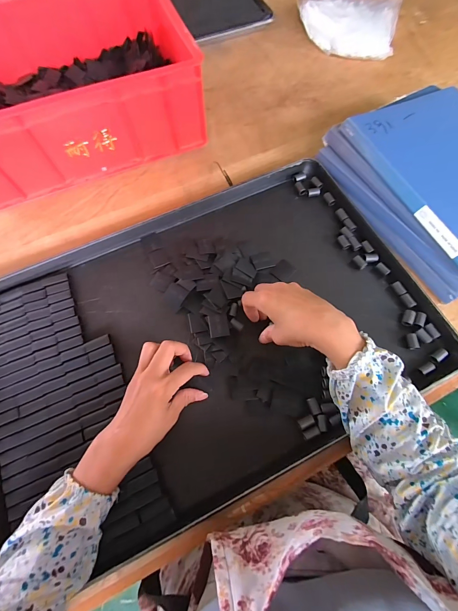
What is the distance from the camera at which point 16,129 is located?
39.9 centimetres

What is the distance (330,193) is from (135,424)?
0.443m

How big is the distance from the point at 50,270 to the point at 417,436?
515 mm

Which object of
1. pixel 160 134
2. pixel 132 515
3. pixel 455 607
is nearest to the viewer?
pixel 455 607

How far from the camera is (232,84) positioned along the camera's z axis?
1.931 feet

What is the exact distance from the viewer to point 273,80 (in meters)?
0.597

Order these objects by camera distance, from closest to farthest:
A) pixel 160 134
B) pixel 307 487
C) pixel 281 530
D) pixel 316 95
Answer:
pixel 281 530 < pixel 307 487 < pixel 160 134 < pixel 316 95

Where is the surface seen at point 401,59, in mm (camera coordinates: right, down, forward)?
(379, -543, 621)

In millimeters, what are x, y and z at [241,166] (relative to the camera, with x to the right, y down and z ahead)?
(23, -256, 527)

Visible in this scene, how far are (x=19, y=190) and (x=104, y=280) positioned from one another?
223 mm

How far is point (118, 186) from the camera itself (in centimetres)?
51.6

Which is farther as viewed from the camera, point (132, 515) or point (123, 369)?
point (123, 369)

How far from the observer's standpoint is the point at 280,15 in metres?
0.654

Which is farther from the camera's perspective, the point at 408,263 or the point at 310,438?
the point at 408,263

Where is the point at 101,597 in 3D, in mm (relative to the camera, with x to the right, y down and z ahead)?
(-134, 307, 322)

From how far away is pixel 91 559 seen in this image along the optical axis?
0.306 m

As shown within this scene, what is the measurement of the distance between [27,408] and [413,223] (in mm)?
573

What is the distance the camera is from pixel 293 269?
446mm

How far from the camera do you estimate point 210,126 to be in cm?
55.2

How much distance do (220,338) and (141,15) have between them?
2.068 ft

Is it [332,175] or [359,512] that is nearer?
[359,512]

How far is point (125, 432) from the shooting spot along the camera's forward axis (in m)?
0.312

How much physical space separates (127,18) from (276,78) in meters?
0.306
